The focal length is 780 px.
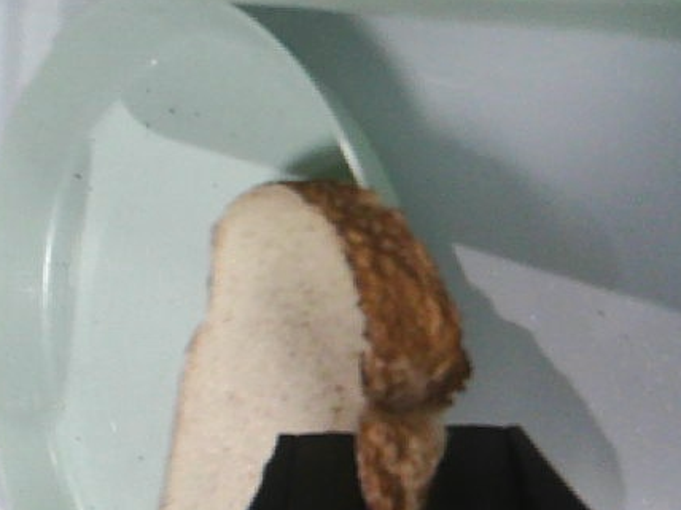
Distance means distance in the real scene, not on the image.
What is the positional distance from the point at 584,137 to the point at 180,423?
0.109 metres

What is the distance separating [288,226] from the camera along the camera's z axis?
0.146m

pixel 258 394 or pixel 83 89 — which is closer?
pixel 258 394

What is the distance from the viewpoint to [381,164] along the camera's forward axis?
16.9cm

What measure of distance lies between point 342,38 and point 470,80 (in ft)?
0.121

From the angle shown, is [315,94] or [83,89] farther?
[83,89]

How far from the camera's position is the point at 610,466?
134 mm

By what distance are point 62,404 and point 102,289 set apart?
0.048 m

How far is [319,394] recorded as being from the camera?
0.454ft

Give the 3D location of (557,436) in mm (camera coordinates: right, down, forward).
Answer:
(40, 33, 140)

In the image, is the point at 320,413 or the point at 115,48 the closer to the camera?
the point at 320,413

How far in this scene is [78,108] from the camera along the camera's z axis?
23.0 centimetres

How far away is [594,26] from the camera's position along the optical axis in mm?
134

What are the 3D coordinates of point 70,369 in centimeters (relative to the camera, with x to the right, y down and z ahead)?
(-8.8, 3.8, 26.3)

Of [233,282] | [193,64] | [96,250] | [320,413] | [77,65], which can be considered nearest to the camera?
[320,413]

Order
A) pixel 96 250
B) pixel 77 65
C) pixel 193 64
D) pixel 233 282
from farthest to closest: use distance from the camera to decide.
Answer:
1. pixel 96 250
2. pixel 77 65
3. pixel 193 64
4. pixel 233 282

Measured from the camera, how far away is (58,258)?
261mm

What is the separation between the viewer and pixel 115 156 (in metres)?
0.236

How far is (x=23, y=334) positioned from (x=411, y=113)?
17.4cm

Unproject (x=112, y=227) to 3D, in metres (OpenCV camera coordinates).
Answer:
(-0.068, -0.008, 0.241)

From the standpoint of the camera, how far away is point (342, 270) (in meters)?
0.130

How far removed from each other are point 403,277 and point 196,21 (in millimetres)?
97

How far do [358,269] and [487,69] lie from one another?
53mm
